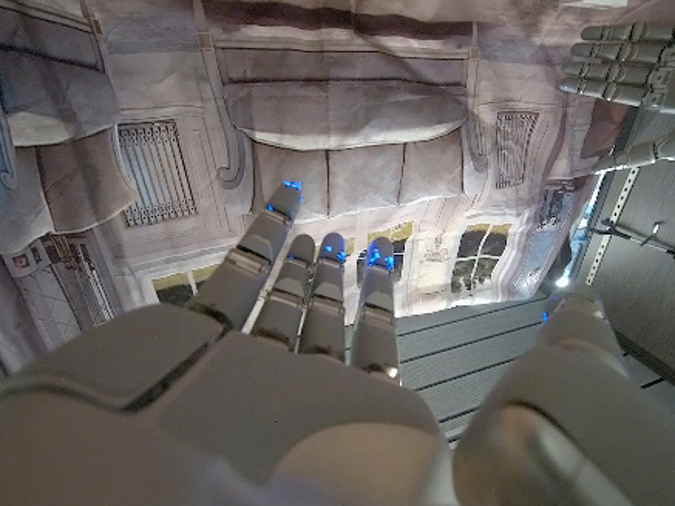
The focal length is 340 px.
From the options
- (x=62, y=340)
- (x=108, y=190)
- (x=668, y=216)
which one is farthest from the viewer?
(x=668, y=216)

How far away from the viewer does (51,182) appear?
28.03 inches

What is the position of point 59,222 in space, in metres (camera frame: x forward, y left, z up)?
(0.742, 0.565, 0.054)

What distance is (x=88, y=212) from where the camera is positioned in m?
0.737

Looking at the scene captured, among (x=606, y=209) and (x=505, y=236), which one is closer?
(x=505, y=236)

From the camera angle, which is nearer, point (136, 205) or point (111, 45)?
point (111, 45)

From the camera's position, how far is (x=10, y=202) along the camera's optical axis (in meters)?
0.688

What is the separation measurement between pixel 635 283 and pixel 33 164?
2.543m

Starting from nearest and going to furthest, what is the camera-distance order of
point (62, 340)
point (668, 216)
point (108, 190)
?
point (108, 190) → point (62, 340) → point (668, 216)

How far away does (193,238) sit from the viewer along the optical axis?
81.3cm

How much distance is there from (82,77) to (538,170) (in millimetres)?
1089

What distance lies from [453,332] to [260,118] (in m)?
1.867

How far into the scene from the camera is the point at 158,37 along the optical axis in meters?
0.653

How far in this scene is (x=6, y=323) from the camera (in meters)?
0.742

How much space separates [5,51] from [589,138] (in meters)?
1.375

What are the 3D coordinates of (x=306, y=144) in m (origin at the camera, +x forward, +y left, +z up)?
(0.720, 0.061, 0.204)

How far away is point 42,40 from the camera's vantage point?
2.000 feet

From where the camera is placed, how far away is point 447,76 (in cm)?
81.3

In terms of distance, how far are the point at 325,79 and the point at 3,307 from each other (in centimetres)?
77.1

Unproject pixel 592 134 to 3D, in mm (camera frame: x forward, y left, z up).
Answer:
(1024, -783, 334)

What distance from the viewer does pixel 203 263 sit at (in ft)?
2.754

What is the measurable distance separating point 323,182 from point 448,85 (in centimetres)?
37.5
